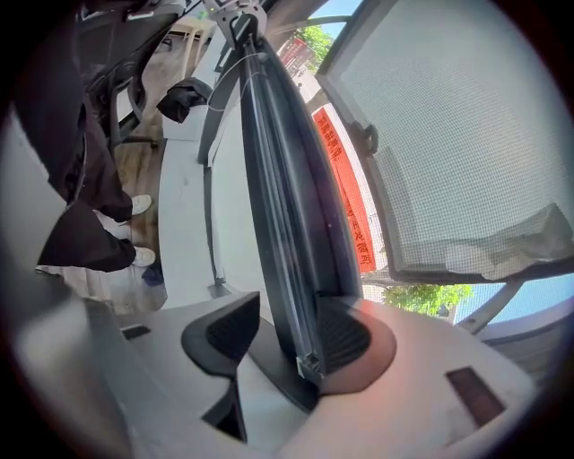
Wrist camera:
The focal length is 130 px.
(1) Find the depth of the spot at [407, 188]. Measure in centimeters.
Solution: 26.0cm.
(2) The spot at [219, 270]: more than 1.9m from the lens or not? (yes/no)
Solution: No.
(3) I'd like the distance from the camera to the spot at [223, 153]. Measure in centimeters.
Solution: 64.4cm or so.
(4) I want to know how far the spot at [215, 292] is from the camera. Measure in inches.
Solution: 25.4in, roughly.
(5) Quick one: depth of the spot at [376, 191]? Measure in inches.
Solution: About 12.5in.
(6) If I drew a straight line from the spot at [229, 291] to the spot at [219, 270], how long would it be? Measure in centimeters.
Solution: That's roughly 24.0cm.
